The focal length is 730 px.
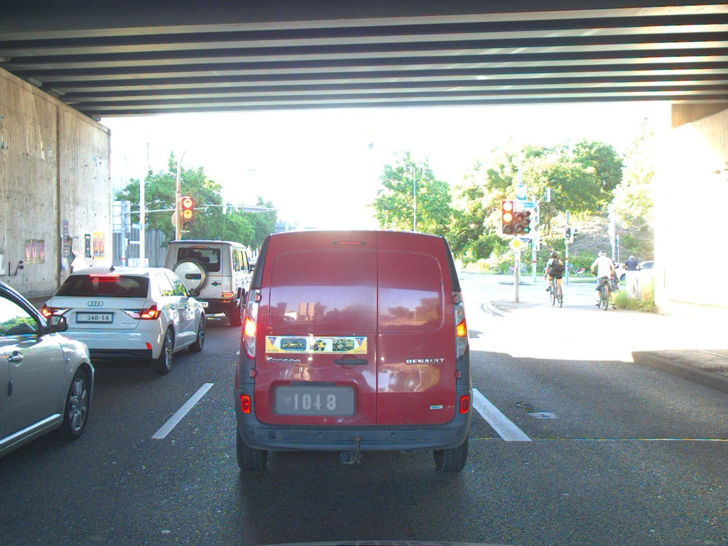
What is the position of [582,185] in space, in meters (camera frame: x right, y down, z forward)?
(20.60, -7.84, 69.53)

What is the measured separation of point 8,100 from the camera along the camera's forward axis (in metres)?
13.8

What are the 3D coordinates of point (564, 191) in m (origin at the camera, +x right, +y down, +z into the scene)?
(18.98, -7.34, 69.71)

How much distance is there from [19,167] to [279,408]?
11422mm

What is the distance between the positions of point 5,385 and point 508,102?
51.7 ft

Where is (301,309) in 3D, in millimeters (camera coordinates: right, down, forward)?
(-432, 240, 5084)

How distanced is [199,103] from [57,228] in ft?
14.9

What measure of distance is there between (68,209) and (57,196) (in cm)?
56

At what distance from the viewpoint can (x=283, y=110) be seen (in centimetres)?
1908

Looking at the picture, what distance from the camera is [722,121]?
654 inches

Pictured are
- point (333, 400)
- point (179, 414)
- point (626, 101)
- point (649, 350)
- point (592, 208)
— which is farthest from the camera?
point (592, 208)

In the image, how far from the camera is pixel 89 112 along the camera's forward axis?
19669mm

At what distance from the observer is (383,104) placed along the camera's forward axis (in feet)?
62.0

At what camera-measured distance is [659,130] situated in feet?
65.2

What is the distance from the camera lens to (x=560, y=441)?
665 centimetres

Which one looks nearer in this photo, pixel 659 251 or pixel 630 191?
pixel 659 251

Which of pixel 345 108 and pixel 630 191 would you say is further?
pixel 630 191

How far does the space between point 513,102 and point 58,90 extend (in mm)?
10904

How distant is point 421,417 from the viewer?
5091 millimetres

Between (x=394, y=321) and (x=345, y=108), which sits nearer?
(x=394, y=321)

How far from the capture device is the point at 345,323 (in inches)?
199

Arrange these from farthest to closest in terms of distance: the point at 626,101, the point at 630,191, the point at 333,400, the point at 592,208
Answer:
1. the point at 592,208
2. the point at 630,191
3. the point at 626,101
4. the point at 333,400

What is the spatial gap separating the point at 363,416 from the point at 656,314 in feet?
51.6
